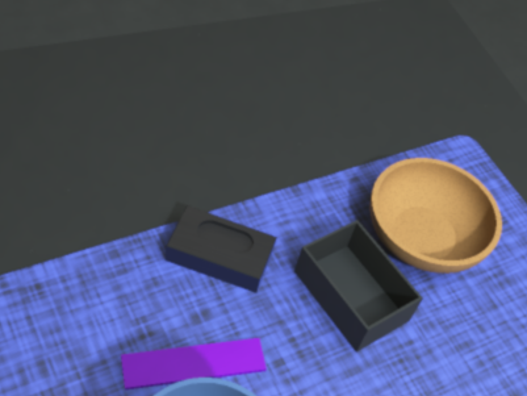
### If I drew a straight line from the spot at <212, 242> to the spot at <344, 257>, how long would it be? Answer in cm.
approximately 10.4 cm

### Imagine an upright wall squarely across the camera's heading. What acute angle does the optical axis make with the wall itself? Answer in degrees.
approximately 39 degrees

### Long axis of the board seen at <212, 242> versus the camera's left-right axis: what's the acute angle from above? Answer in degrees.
approximately 18 degrees

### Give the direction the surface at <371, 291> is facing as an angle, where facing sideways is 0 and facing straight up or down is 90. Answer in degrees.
approximately 90 degrees

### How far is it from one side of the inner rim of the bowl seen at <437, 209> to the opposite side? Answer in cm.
approximately 9.5 cm

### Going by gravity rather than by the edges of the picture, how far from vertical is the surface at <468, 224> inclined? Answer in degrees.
approximately 52 degrees

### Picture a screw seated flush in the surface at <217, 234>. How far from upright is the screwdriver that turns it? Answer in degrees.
approximately 0 degrees

